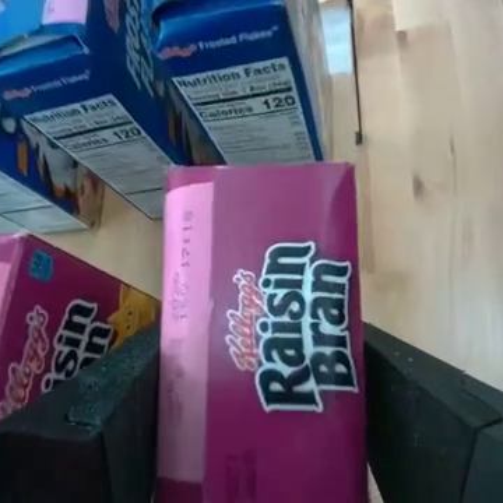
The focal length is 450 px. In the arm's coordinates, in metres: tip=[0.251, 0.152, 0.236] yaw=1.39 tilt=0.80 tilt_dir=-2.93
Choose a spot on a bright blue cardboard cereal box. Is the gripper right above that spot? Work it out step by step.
Bright blue cardboard cereal box: pixel (238, 48)
Spot straight below the gripper: (258, 334)
Error right in the image ≈ 0.001 m
Error up in the image ≈ 0.077 m
Image right, in the arm's axes = (cos(yaw), sin(yaw)) = (cos(1.39), sin(1.39)) = (0.180, 0.984)
Image up, in the arm's axes = (-sin(yaw), cos(yaw)) = (-0.984, 0.180)
Move = error right × image right + error up × image up = 0.001 × (0.180, 0.984) + 0.077 × (-0.984, 0.180) = (-0.076, 0.015) m
Target = tip + move = (0.251, 0.152) + (-0.076, 0.015) = (0.175, 0.167) m
Distance to move = √((-0.076)² + 0.015²) = 0.077 m
Lined up (within 0.02 m)? 0.077 ≥ 0.02, so no
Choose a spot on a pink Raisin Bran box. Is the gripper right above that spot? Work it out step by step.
Pink Raisin Bran box: pixel (260, 432)
Spot straight below the gripper: (258, 334)
Error right in the image ≈ 0.007 m
Error up in the image ≈ -0.022 m
Image right, in the arm's axes = (cos(yaw), sin(yaw)) = (cos(1.39), sin(1.39)) = (0.180, 0.984)
Image up, in the arm's axes = (-sin(yaw), cos(yaw)) = (-0.984, 0.180)
Move = error right × image right + error up × image up = 0.007 × (0.180, 0.984) + (-0.022) × (-0.984, 0.180) = (0.023, 0.003) m
Target = tip + move = (0.251, 0.152) + (0.023, 0.003) = (0.274, 0.155) m
Distance to move = √(0.023² + 0.003²) = 0.023 m
Lined up (within 0.02 m)? 0.023 ≥ 0.02, so no
